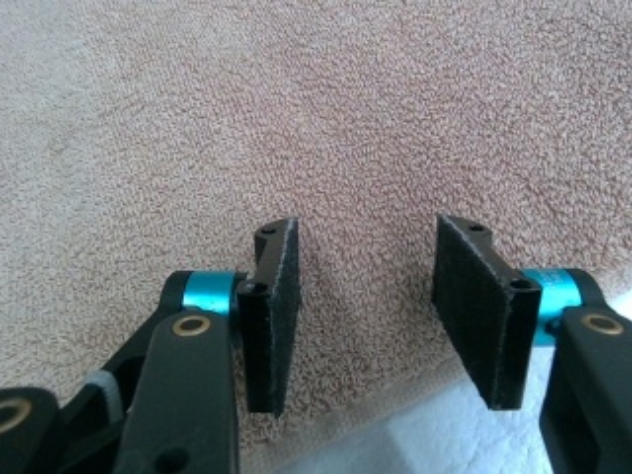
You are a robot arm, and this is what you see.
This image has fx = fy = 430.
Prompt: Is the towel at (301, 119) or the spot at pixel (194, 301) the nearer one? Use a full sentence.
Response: Out of the towel at (301, 119) and the spot at pixel (194, 301), closest to the camera is the spot at pixel (194, 301).

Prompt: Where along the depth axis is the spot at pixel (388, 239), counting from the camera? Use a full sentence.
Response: The distance between the lens and the spot at pixel (388, 239) is 11.0 cm.

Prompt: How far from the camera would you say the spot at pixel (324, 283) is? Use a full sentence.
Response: The spot at pixel (324, 283) is at a depth of 10.2 cm.

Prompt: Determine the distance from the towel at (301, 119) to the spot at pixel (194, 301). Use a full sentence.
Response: Taking depth into account, the towel at (301, 119) and the spot at pixel (194, 301) are 7.7 cm apart.

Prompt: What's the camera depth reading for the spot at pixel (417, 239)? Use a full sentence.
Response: In this image, the depth of the spot at pixel (417, 239) is roughly 10.1 cm.

